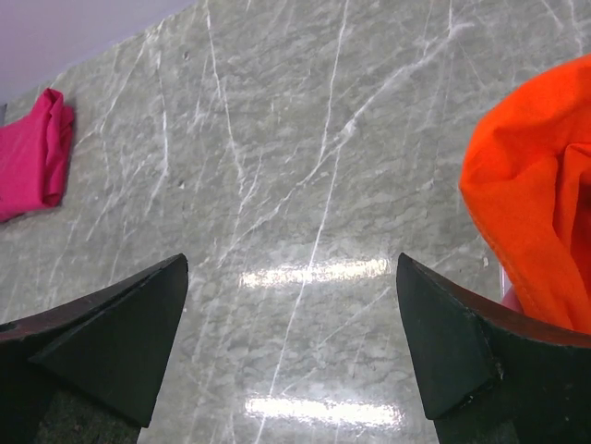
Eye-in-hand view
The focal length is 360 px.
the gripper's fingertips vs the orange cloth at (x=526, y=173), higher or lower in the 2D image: lower
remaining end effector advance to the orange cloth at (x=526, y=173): 66 millimeters
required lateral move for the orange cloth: right
